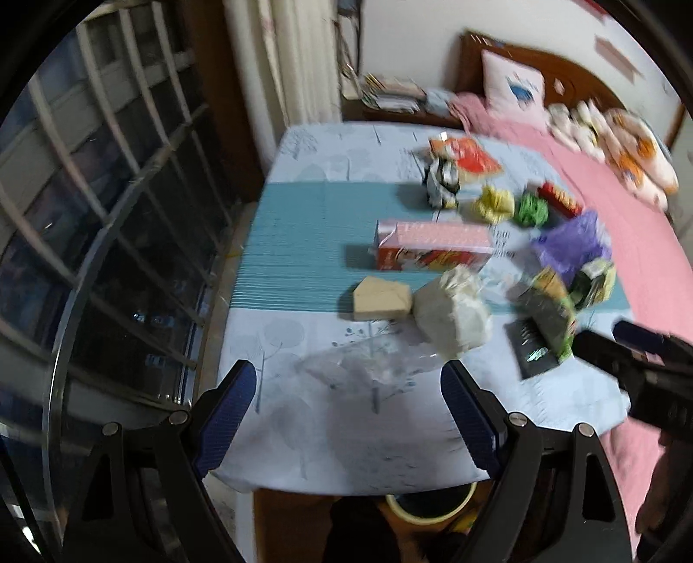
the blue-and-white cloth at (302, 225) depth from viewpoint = 0.35 m
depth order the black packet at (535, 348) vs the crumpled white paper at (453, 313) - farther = the black packet
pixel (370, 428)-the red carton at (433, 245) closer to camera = pixel (370, 428)
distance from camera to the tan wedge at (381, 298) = 0.27 m
